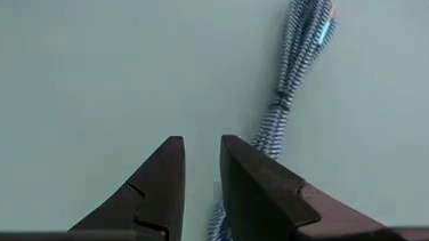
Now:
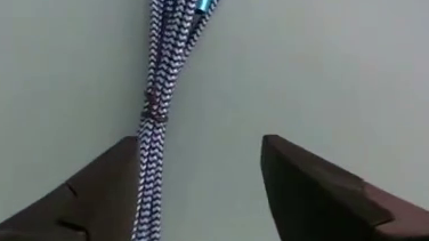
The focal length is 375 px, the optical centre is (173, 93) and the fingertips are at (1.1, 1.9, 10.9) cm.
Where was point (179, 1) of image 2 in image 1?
[307, 35]
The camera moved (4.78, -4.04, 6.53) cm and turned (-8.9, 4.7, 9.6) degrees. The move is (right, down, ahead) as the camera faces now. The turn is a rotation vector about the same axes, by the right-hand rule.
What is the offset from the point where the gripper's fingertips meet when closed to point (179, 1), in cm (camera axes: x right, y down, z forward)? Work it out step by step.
In image 1: (307, 35)
Lens distortion: small
Without the rotation = (307, 35) rotated by (8.9, -4.7, -9.6) degrees = (262, -44)
Shift in x = 262 − 179 = 83 px
Pixels from centre = 262 − 173 = 89 px
Depth = (focal length × move right − pixels from centre × move ahead) ÷ shift = (375 × 4.78 − 89 × 6.53) ÷ 83 = (1792.5 − 581.17) ÷ 83 = 1211.33 ÷ 83 = 14.6 cm
Right of the camera = (x − centre x) × depth ÷ focal length = (179 − 173) × 14.6 ÷ 375 = 0.2 cm
Down from the camera = (y − centre y) × depth ÷ focal length = (1 − 93) × 14.6 ÷ 375 = -3.6 cm
Offset = (right, down, depth) − fingertips = (0.2, -3.6, 14.6) − (1.1, 1.9, 10.9) = (-0.9, -5.5, 3.7) cm
Between the fingers? no
